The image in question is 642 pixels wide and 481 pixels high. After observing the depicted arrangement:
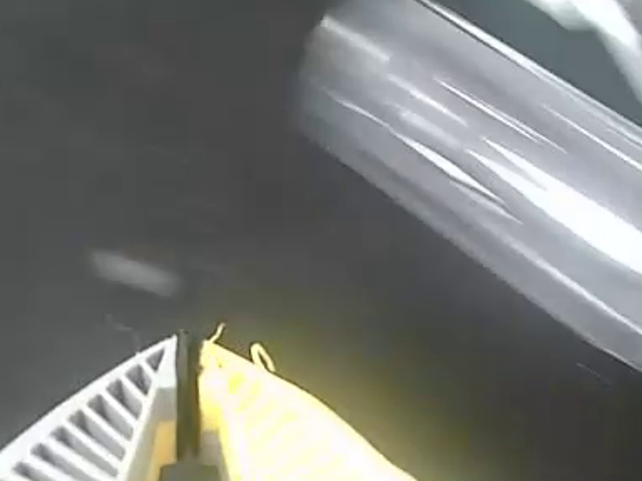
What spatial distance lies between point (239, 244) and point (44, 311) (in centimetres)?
6.0

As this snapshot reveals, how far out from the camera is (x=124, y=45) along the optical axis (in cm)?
24.0

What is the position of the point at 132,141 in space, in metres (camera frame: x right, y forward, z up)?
(-0.058, 0.229, 0.030)

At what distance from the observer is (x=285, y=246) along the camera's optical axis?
0.211 metres

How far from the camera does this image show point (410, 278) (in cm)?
20.3

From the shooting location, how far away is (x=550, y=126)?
0.209 meters

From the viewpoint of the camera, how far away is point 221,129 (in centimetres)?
22.6

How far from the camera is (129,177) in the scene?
0.737ft

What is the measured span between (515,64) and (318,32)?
5.8 cm

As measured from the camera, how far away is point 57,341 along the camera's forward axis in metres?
0.210

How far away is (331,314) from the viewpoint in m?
0.202

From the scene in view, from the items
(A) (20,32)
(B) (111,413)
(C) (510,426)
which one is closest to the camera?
(B) (111,413)

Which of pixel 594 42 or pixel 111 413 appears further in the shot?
pixel 594 42

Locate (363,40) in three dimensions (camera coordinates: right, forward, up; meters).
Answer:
(0.013, 0.228, 0.059)

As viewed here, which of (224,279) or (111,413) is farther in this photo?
(224,279)

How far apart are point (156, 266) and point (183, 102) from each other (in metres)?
0.053

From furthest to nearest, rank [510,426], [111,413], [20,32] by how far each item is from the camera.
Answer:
[20,32] > [510,426] > [111,413]

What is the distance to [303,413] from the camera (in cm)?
11.5

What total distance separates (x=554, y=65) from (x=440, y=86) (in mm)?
31

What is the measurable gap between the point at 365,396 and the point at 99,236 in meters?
0.090

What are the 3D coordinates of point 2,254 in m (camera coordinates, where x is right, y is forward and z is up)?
(-0.095, 0.221, -0.004)

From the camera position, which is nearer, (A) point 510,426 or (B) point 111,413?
(B) point 111,413

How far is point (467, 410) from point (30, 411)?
11.7 cm
